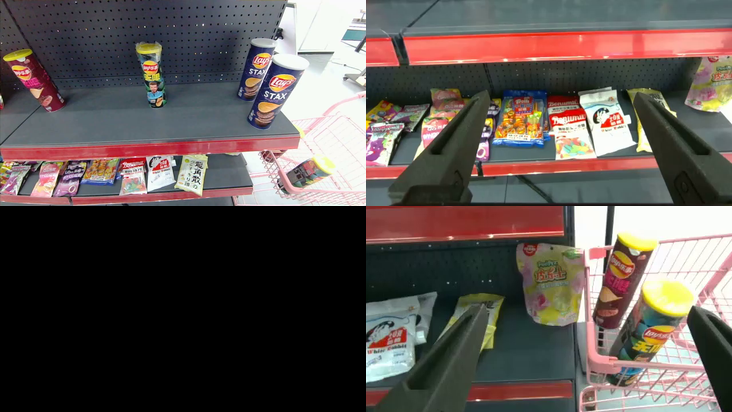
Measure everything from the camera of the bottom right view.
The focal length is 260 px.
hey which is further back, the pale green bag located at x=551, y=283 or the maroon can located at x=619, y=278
The pale green bag
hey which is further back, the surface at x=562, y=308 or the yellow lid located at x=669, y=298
The surface at x=562, y=308
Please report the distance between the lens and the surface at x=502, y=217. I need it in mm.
Around 294mm
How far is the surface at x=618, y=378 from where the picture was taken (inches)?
Around 16.5in
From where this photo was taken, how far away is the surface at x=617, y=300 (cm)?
Around 49.3cm
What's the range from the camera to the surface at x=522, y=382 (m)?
Around 0.596m
